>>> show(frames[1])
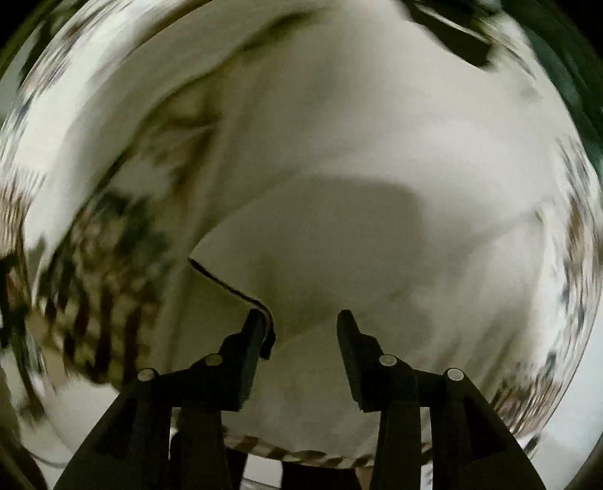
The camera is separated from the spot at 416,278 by 11.4 cm.
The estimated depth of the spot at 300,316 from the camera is 11.7 cm.
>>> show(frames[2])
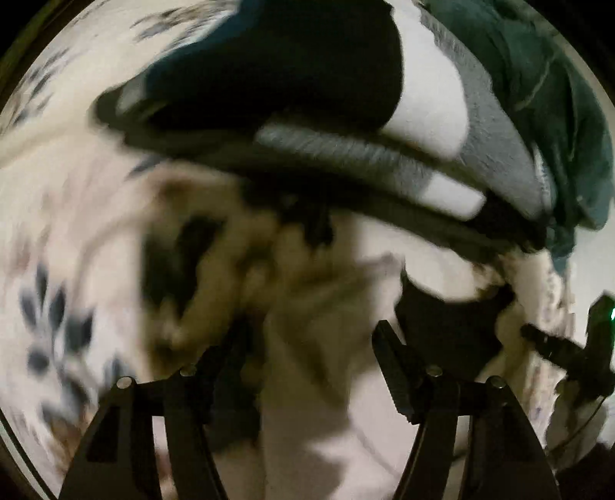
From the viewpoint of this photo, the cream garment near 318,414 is 10.6 cm away.
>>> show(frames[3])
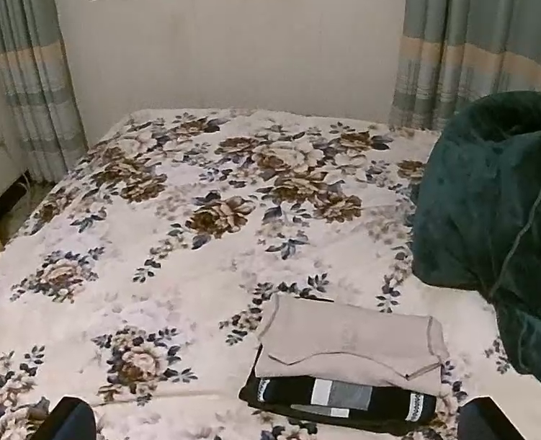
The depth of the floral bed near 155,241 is 105.8 cm.
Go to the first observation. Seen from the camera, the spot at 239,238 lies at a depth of 11.5 cm.
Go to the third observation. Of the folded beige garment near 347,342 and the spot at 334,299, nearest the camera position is the folded beige garment near 347,342.
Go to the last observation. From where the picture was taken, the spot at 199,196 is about 119.6 cm away.
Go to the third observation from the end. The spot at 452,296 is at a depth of 11.2 cm.
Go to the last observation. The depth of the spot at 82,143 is 207.7 cm.
